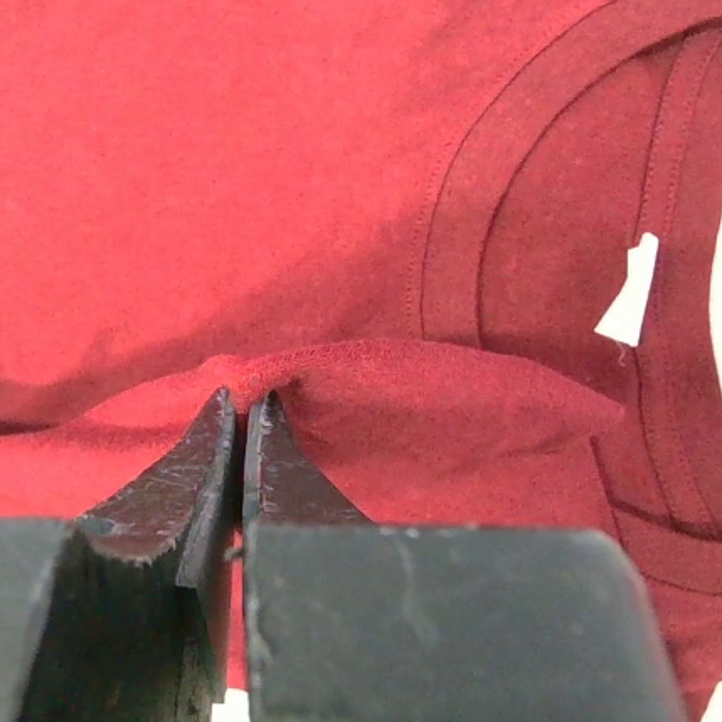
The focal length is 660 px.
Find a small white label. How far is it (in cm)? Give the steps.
Pixel: (623, 320)
Edges: (615, 340), (656, 237)
Size in pixels = sqrt((656 - 615)^2 + (340 - 237)^2) = 111 px
Real size ≈ 3.5 cm
Depth = focal length * real size / size in pixels = 660 * 3.5 / 111 = 20.8 cm
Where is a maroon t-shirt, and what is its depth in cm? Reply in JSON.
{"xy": [59, 180], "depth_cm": 25.4}
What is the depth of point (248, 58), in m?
0.23
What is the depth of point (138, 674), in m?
0.05
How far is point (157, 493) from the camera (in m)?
0.09
